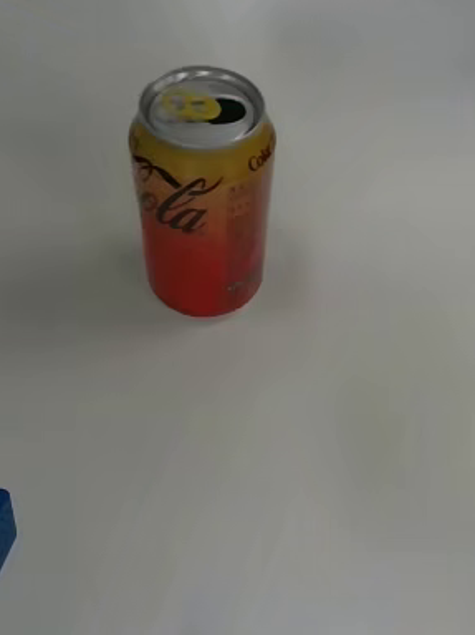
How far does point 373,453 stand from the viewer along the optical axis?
1.058 ft

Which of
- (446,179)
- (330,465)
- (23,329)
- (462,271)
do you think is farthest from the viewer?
(446,179)

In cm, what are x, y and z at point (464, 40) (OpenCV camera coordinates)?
(18.5, -22.6, 52.2)

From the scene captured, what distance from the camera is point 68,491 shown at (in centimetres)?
30.1

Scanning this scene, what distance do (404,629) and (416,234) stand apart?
229mm

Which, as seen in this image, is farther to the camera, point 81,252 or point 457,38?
point 457,38

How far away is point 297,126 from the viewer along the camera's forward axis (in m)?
0.455

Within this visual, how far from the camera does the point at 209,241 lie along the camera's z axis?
0.301 m

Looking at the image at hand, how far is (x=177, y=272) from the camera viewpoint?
0.326 m

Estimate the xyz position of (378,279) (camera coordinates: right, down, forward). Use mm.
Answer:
(83, -23, 384)

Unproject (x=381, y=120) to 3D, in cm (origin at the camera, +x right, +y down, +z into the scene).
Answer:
(10.4, -14.2, 46.4)

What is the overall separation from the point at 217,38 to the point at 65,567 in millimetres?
400

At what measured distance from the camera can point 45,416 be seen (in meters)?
0.321

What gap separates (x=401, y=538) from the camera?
0.985 feet

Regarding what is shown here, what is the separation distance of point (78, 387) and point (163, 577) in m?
0.103

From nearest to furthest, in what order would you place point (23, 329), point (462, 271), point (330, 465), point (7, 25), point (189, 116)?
point (189, 116) < point (330, 465) < point (23, 329) < point (462, 271) < point (7, 25)

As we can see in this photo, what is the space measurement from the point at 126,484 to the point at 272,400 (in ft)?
0.275

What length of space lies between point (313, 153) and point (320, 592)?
28.0 centimetres

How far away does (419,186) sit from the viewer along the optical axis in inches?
16.87

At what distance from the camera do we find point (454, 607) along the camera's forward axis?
28.5cm

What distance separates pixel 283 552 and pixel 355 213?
216 millimetres
